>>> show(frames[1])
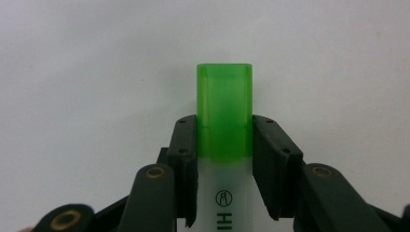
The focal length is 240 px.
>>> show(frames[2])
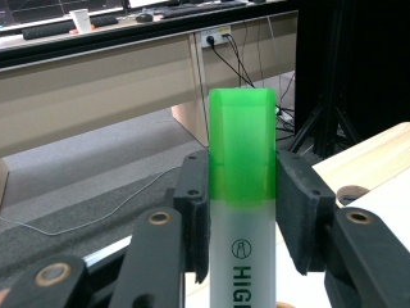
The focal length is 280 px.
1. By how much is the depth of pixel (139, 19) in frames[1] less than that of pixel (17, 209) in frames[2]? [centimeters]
136cm.
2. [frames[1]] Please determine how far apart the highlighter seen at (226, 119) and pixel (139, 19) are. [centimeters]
About 10cm.
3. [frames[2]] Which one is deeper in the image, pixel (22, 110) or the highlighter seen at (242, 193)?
Pixel (22, 110).
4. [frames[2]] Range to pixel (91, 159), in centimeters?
About 184cm.
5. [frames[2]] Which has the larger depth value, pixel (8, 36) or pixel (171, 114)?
Pixel (171, 114).
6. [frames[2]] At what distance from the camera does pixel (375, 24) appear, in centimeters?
About 104cm.
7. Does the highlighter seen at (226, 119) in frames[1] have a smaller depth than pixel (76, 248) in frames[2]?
Yes.
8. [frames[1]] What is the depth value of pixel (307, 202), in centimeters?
About 6cm.
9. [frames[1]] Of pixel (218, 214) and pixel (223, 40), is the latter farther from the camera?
Yes.
